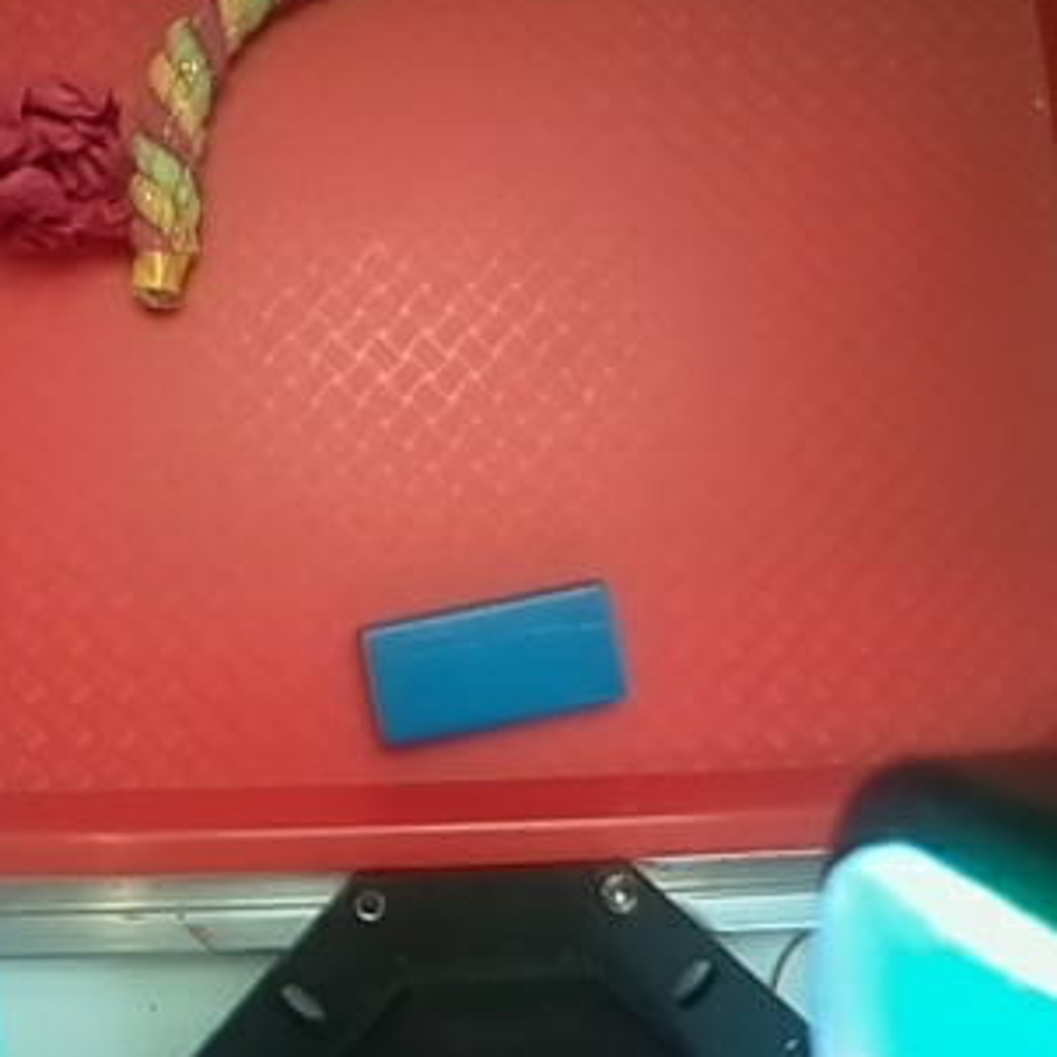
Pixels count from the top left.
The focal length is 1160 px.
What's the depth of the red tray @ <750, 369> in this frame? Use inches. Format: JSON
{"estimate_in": 11.8}
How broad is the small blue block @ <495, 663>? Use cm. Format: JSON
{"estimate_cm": 3.0}
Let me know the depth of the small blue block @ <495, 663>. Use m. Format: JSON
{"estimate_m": 0.283}
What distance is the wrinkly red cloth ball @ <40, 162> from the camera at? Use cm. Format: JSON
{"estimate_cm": 28.3}
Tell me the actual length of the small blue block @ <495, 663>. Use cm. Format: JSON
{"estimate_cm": 6.3}
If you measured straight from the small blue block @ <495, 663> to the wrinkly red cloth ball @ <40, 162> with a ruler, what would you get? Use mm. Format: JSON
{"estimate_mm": 167}
